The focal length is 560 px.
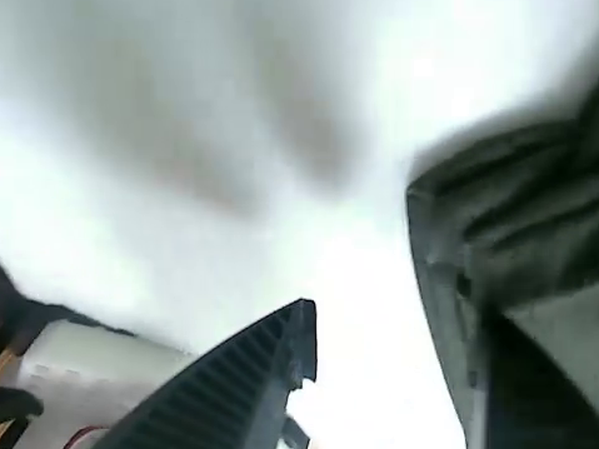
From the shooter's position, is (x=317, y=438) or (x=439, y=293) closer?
(x=439, y=293)

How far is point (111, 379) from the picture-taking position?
0.178 meters

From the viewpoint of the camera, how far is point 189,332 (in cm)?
17.8

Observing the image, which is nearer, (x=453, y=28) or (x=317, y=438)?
(x=453, y=28)

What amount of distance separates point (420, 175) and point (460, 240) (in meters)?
0.018

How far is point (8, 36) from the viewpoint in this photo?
125 mm

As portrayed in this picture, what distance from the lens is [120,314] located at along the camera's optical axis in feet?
0.593

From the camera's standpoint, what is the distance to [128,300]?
17.5 centimetres

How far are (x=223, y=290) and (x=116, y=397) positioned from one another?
5.5 cm

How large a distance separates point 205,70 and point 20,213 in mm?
78

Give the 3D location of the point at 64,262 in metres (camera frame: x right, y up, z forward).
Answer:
(-0.068, -0.011, 0.171)

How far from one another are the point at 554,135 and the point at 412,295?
0.182 ft

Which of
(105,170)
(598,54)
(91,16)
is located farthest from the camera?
(105,170)

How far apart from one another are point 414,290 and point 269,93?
6.1 centimetres

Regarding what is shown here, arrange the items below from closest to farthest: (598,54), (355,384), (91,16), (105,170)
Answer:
(598,54)
(91,16)
(105,170)
(355,384)

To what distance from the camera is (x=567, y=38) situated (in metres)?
0.092

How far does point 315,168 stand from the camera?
0.124m

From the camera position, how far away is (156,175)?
138 mm

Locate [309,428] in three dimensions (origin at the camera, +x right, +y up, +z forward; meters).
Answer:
(0.004, -0.073, 0.202)

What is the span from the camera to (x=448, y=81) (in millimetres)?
103

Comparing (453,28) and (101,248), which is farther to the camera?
(101,248)

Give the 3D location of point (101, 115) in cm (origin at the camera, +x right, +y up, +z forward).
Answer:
(-4.4, 2.4, 13.1)

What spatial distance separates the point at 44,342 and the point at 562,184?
15.9 centimetres
